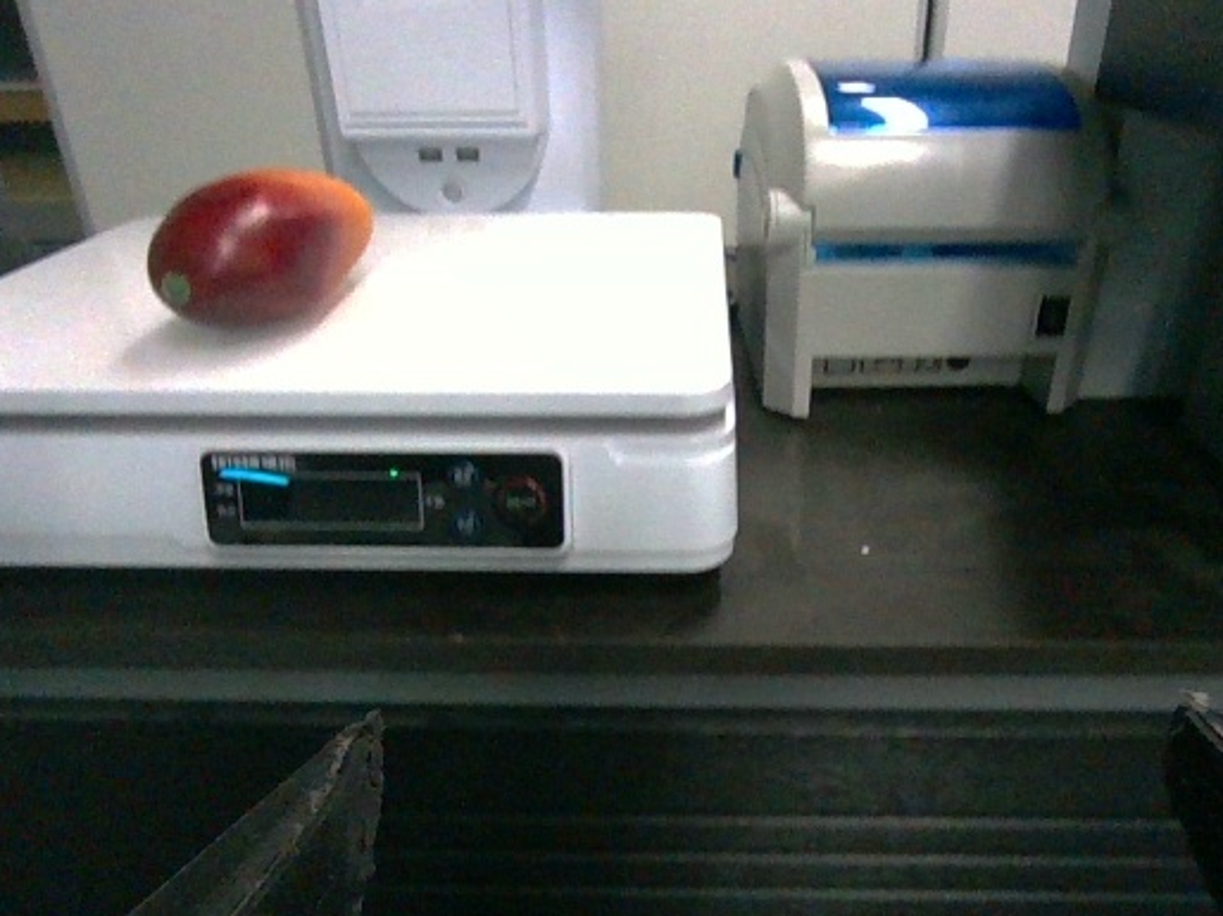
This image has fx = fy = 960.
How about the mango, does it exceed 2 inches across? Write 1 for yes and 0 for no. 1
